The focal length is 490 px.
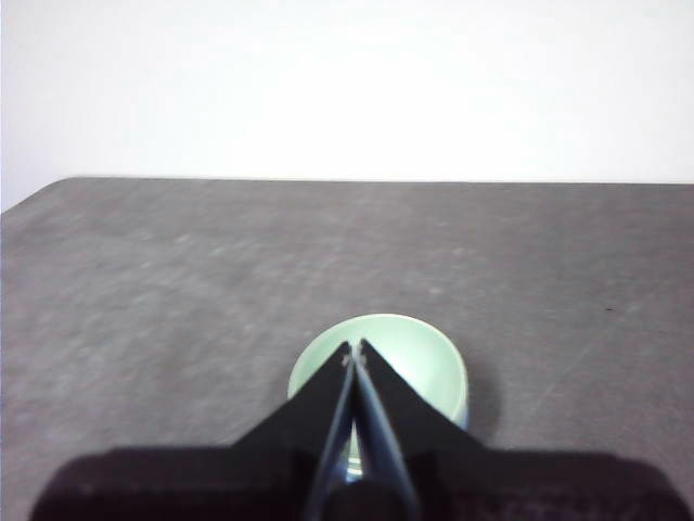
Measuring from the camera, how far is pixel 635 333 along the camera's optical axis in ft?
1.60

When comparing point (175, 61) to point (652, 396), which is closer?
point (652, 396)

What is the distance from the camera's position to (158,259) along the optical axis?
0.72 metres

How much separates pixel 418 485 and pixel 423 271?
55.3cm

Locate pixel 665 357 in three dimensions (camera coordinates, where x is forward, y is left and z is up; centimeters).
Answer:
(45.9, -28.9, -9.2)

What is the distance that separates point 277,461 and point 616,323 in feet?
1.72

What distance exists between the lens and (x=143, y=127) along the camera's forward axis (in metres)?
0.91

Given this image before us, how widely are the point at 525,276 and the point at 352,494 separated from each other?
0.54 metres

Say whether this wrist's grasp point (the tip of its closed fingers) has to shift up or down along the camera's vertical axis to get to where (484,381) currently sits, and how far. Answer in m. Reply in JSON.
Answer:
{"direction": "down", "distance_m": 0.090}

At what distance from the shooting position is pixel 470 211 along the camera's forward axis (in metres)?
0.72

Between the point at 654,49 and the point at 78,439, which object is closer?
the point at 78,439

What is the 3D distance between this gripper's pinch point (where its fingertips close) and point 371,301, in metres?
0.45

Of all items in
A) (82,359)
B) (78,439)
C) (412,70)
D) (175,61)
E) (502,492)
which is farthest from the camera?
(175,61)

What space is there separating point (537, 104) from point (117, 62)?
688 millimetres

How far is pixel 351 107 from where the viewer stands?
0.77 meters

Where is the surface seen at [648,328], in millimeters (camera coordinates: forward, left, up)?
(490, -293, -69)

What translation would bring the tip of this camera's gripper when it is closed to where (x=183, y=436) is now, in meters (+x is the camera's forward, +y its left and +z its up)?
(0.323, 0.160, -0.140)

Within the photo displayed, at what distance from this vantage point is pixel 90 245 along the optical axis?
30.73 inches

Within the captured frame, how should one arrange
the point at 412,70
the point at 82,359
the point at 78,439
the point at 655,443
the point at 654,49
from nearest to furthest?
the point at 655,443 < the point at 78,439 < the point at 82,359 < the point at 654,49 < the point at 412,70

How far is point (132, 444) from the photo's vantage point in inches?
18.05

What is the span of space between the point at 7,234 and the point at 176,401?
0.58m

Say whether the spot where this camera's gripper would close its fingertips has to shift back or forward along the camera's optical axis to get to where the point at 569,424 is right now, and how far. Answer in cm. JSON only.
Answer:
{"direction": "forward", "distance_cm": 28.2}

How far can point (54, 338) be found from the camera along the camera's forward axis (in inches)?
23.62

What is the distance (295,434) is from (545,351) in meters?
0.45

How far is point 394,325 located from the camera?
1.382 feet

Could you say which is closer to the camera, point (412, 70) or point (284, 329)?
point (284, 329)

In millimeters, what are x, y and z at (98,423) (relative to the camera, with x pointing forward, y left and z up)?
(483, 253, -162)
